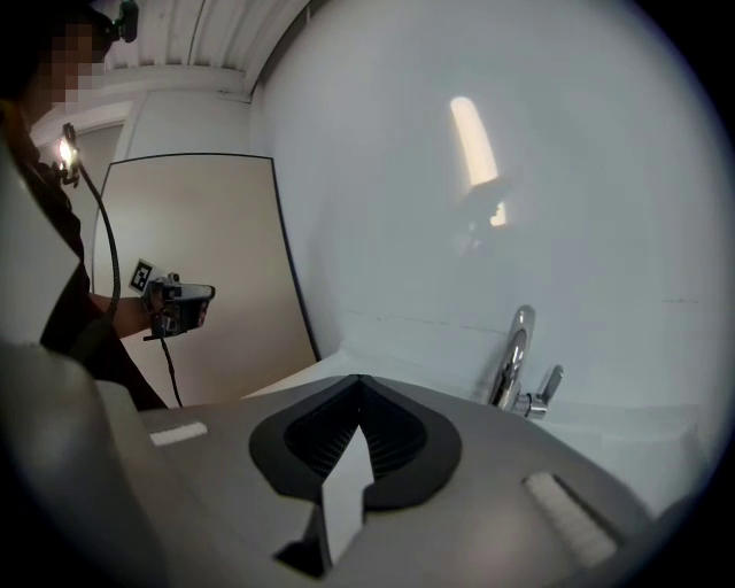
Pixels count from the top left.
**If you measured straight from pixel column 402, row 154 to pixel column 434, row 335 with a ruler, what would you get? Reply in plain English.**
The real-world distance between pixel column 402, row 154 and pixel column 434, row 335 is approximately 42.2 cm.

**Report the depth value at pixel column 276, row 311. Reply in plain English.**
Pixel column 276, row 311 sits 75.4 cm from the camera.

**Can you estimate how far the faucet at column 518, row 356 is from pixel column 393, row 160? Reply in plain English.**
The estimated distance from the faucet at column 518, row 356 to pixel column 393, row 160 is 46.6 cm.

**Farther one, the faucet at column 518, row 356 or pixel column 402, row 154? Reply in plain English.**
Comparing the faucet at column 518, row 356 with pixel column 402, row 154, the object at greater depth is pixel column 402, row 154.

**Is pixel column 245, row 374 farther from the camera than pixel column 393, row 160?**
Yep.

